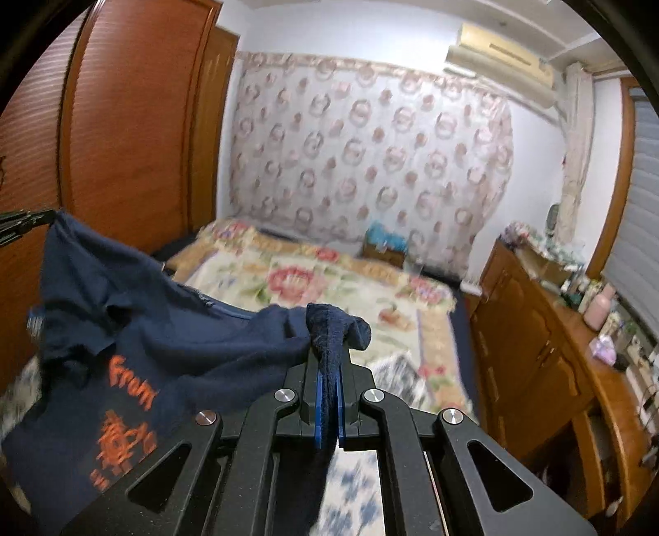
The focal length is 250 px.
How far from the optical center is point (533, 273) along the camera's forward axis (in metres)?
1.156

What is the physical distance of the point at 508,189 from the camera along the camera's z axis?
153.1cm

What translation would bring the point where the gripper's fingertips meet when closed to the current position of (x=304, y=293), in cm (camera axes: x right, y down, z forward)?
(-9.9, 1.3, 93.8)

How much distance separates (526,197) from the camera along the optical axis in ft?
4.904

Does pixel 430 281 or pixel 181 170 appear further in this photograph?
pixel 430 281

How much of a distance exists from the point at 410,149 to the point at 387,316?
1331 millimetres

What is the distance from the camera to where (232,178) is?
213.3 cm

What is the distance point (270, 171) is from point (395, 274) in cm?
140.9

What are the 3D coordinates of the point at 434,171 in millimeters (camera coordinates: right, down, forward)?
(790, -817, 1665)

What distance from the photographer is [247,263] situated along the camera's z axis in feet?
3.898

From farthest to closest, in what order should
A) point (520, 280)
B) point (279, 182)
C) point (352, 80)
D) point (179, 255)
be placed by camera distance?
point (279, 182) → point (352, 80) → point (520, 280) → point (179, 255)

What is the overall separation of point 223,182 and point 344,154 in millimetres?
1151

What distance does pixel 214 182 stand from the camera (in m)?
1.897

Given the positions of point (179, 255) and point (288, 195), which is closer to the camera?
point (179, 255)

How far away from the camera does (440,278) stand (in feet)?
5.936

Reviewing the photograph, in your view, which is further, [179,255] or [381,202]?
[381,202]

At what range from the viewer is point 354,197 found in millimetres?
1938

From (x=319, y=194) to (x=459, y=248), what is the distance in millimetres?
1205

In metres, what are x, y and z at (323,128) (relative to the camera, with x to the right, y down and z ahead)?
(-0.035, -1.188, 1.745)

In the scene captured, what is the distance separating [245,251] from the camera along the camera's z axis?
127.6 cm

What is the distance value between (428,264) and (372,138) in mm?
1079

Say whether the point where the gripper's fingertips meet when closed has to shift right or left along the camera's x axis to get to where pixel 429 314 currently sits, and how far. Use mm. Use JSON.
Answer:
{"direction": "right", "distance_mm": 454}

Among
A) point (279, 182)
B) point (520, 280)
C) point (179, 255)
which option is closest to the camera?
point (179, 255)

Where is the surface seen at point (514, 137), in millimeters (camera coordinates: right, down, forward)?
(1408, -1091, 1320)

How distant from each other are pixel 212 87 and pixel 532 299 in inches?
91.32

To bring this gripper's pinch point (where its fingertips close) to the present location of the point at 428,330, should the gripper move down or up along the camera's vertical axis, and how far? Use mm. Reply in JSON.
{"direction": "down", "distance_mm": 165}

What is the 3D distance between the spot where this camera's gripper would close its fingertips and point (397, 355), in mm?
747
